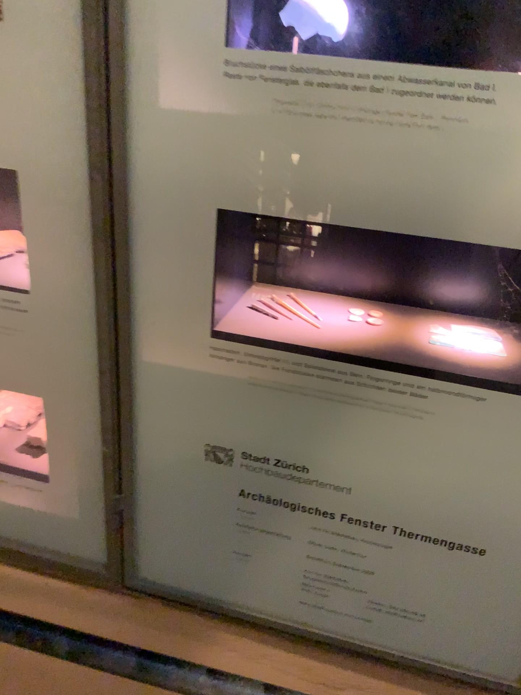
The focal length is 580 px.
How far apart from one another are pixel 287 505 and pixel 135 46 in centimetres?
56

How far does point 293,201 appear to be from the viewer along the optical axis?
1.94 ft

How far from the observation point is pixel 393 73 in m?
0.51

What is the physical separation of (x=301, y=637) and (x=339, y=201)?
2.13 feet

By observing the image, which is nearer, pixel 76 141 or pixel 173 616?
pixel 76 141

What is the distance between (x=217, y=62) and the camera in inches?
21.7

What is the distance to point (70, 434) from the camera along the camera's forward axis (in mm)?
806

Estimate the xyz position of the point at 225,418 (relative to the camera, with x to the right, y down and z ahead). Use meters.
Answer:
(-0.04, 0.10, 0.73)

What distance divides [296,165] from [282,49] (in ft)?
0.86

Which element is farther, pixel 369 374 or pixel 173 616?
pixel 173 616

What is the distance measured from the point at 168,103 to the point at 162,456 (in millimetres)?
439

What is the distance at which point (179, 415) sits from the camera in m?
0.74

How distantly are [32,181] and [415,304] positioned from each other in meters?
0.53

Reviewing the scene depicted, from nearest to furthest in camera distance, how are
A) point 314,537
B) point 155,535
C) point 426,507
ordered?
point 426,507 → point 314,537 → point 155,535

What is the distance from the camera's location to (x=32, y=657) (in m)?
1.04

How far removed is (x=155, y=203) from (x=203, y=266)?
0.08 metres

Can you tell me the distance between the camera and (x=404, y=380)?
646 mm

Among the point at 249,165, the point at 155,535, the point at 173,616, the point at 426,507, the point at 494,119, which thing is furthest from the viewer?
the point at 173,616

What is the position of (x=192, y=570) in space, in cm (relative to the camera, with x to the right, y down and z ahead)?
(-10, 34, 84)

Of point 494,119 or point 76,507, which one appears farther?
point 76,507

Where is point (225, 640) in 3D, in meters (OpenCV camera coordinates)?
(-0.05, 0.47, 0.90)

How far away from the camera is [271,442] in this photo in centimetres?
72

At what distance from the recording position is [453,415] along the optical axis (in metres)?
0.65
